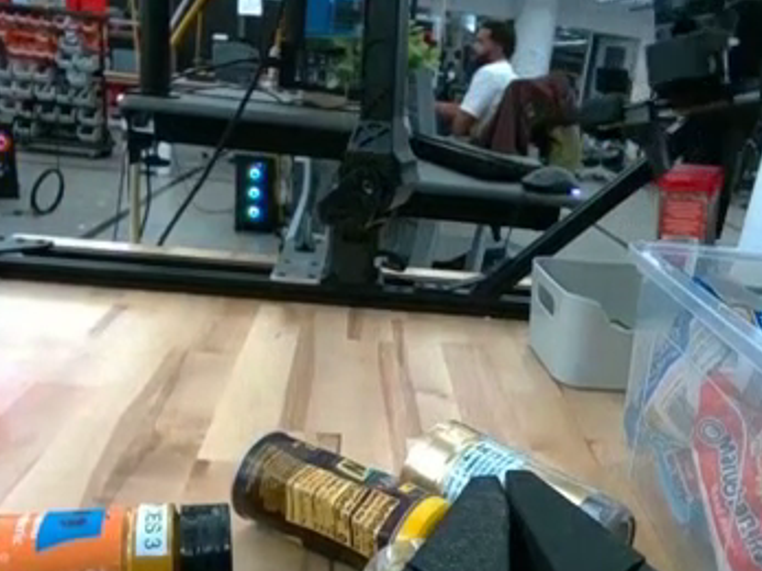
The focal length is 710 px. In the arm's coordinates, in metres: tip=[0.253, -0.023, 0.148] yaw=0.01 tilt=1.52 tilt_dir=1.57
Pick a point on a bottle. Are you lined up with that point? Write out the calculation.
Bottle: pixel (121, 561)
Spot straight below the gripper: below the picture
Gap right in the picture ≈ -0.121 m
Gap up in the picture ≈ 0.138 m
Picture right, in the arm's axes = (cos(yaw), sin(yaw)) = (cos(0.01), sin(0.01)) = (1.000, 0.010)
Picture up, in the arm's axes = (-sin(yaw), cos(yaw)) = (-0.010, 1.000)
Move = gap right × picture right + gap up × picture up = -0.121 × (1.000, 0.010) + 0.138 × (-0.010, 1.000) = (-0.122, 0.137) m
Goal = tip + move = (0.253, -0.023) + (-0.122, 0.137) = (0.131, 0.114) m
Distance to move = √((-0.122)² + 0.137²) = 0.183 m
Lined up (within 0.02 m)? 0.183 ≥ 0.02, so no
